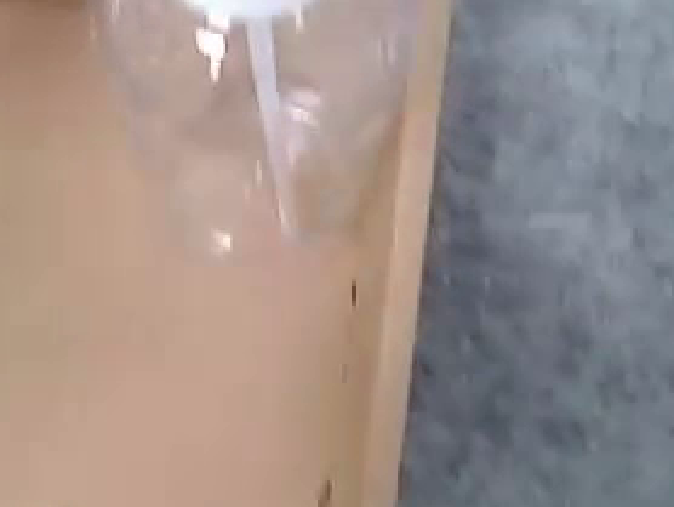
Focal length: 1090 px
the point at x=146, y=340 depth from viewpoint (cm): 26.0
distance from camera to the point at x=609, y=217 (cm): 26.2
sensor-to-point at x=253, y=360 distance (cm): 26.0
